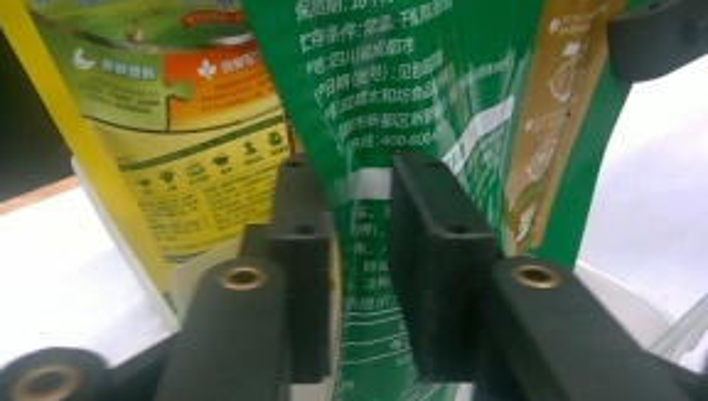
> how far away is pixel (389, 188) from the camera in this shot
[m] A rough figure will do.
0.10 metres
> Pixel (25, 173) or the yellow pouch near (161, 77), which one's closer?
the yellow pouch near (161, 77)
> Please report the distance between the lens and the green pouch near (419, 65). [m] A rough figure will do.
0.10 metres
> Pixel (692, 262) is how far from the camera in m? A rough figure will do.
0.28 metres
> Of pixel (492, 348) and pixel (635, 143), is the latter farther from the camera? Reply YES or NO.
YES
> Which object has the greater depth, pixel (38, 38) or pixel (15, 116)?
pixel (15, 116)
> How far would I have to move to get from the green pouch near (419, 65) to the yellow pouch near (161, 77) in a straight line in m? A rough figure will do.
0.14 metres
